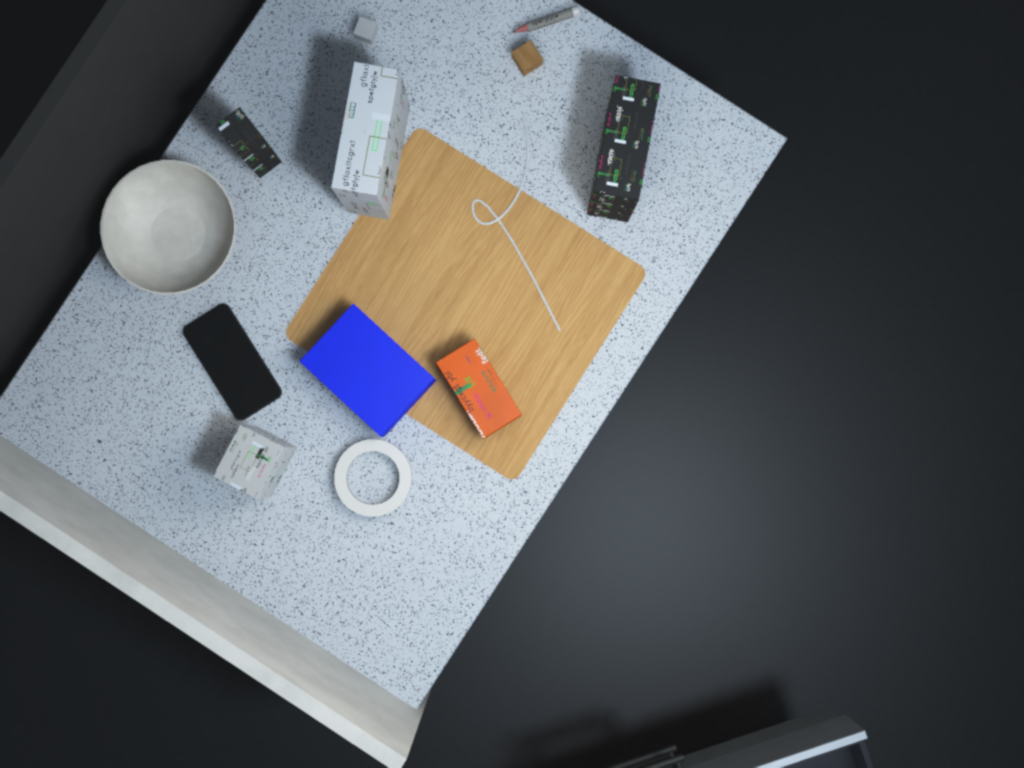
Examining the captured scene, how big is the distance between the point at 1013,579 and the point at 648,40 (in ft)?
4.024

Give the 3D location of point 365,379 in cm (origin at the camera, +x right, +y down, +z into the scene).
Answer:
(-20.4, -0.6, 205.0)

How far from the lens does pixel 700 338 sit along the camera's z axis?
9.118ft

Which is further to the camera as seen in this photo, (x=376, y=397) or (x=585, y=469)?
(x=585, y=469)

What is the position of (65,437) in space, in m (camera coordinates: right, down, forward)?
(-0.640, 0.077, 2.111)

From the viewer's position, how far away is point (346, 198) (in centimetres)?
199.2

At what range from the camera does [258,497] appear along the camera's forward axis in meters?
1.990

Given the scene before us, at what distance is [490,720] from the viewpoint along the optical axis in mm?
2746

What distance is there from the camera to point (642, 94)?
1940 millimetres

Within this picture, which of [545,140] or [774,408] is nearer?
[545,140]

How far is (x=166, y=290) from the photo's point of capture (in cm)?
207.0

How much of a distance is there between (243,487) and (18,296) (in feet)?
1.389

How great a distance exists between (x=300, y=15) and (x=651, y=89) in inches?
21.65

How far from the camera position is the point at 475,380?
2.040 m

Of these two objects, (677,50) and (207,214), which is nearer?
(207,214)

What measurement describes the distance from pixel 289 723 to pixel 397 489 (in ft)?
2.818

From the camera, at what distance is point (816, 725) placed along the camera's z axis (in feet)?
7.025
